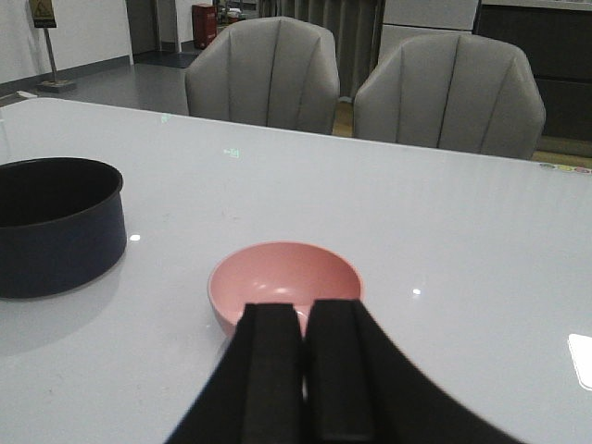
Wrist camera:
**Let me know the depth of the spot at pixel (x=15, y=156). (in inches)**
about 30.9in

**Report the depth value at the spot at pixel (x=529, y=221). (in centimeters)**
about 62.4cm

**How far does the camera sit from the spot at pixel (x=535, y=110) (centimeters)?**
about 104.1cm

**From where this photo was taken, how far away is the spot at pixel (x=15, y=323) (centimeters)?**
about 42.7cm

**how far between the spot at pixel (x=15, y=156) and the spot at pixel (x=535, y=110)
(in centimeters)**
about 107.0cm

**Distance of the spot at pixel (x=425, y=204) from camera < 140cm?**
yep

